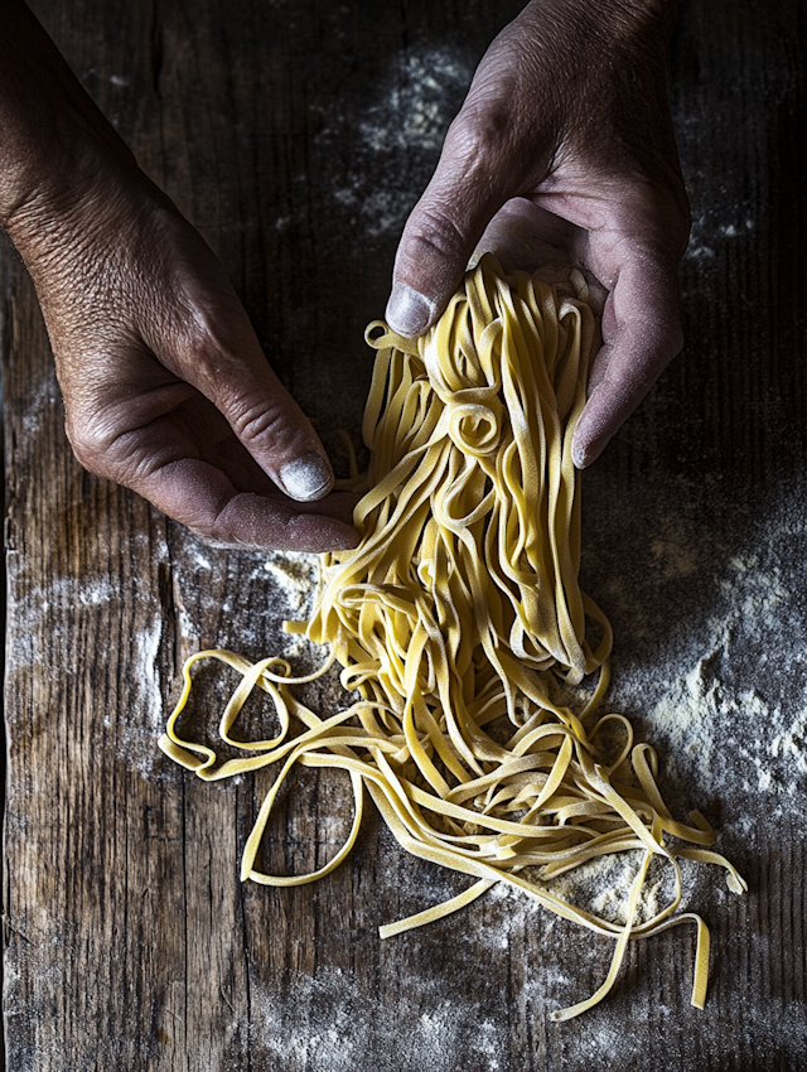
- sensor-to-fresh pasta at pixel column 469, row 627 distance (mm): 404
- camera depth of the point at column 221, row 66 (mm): 460
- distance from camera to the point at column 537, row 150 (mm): 383
